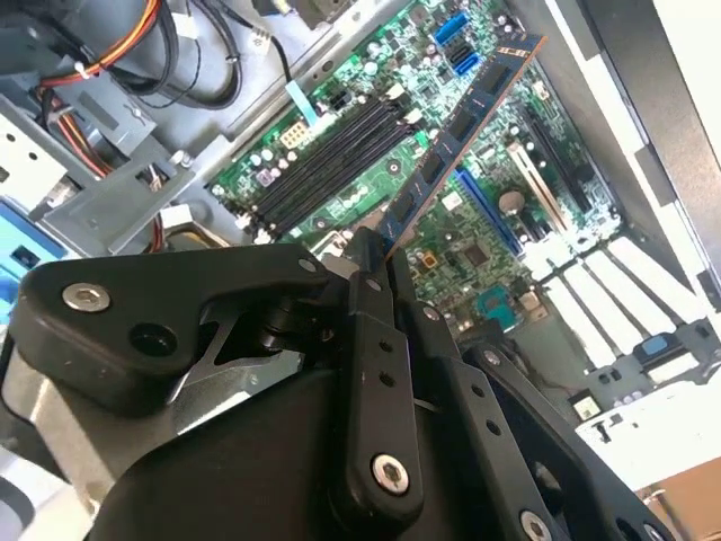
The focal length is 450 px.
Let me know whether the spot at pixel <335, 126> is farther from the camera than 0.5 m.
no

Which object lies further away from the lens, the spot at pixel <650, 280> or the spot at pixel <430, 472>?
spot at pixel <650, 280>

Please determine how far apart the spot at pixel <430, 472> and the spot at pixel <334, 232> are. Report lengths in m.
0.300

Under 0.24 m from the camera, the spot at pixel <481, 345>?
yes

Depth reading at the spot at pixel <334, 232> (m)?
0.365

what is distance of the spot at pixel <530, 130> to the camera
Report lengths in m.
0.326

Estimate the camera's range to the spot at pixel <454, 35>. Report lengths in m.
0.294

